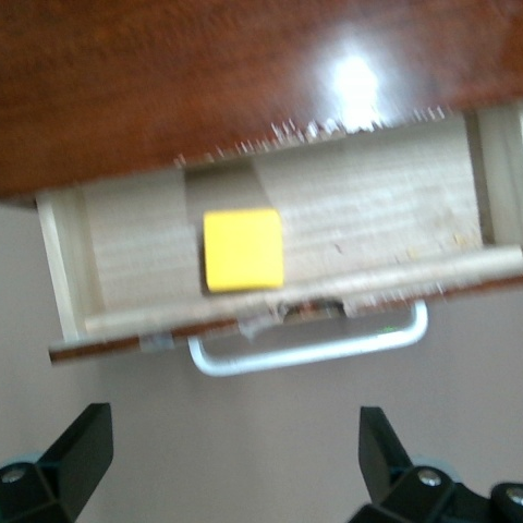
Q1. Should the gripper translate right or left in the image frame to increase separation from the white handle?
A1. right

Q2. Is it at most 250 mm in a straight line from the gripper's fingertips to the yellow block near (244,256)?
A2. yes

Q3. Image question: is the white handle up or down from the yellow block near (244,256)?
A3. down

